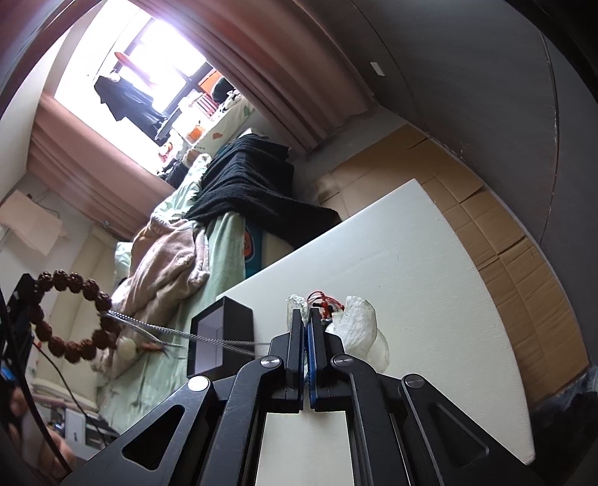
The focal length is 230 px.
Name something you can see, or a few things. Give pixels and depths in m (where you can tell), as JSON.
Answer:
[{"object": "chain", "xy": [186, 332]}, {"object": "table", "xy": [403, 261], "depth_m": 0.237}]

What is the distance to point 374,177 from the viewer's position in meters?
1.004

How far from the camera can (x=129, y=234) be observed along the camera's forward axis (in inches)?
72.99

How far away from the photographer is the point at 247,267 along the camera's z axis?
25.70 inches

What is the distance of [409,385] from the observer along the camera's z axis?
63mm

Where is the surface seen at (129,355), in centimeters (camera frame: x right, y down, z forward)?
(-64.0, 36.2, 61.9)

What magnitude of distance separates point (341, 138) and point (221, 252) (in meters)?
1.213

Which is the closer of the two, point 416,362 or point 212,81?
point 416,362

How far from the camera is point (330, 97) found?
47.96 inches

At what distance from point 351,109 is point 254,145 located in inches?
28.90

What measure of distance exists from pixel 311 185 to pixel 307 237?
514 millimetres

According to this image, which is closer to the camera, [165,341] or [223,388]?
[223,388]

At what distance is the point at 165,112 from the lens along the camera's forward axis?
184.4 cm

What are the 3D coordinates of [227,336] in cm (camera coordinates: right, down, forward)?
(-10.2, 10.8, 29.0)

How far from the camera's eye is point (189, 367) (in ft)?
0.993

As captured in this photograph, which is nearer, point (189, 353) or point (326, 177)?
point (189, 353)

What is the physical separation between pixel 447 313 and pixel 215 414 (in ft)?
0.656

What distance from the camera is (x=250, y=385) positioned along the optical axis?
6.7cm
